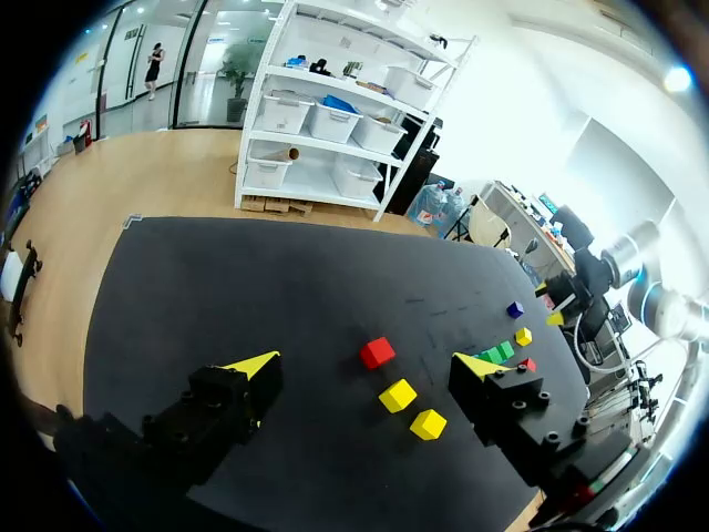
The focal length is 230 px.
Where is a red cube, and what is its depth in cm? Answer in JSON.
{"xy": [378, 351], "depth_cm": 28.0}
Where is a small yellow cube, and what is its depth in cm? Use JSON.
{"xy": [523, 337], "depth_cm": 44.1}
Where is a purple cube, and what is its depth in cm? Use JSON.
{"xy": [515, 310], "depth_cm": 50.4}
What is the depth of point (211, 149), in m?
1.717
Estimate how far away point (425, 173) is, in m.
1.798
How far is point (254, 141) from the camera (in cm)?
127.8
